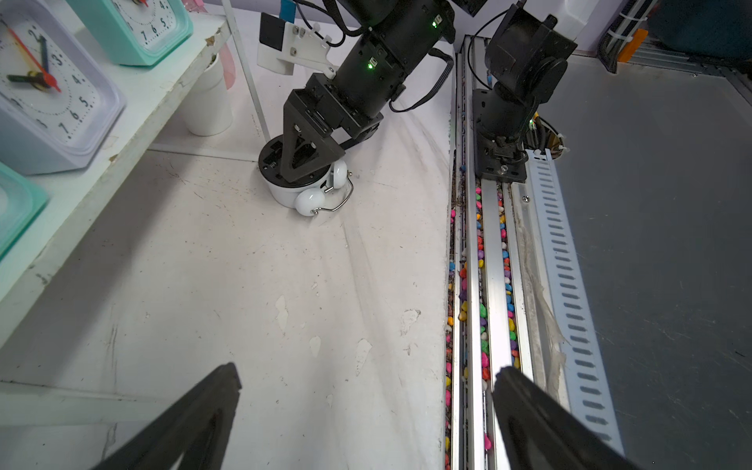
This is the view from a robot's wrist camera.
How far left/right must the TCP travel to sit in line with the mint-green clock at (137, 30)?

left by 6.4 in

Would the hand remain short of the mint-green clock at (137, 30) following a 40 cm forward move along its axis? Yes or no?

no

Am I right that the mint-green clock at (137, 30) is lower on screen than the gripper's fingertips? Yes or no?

no

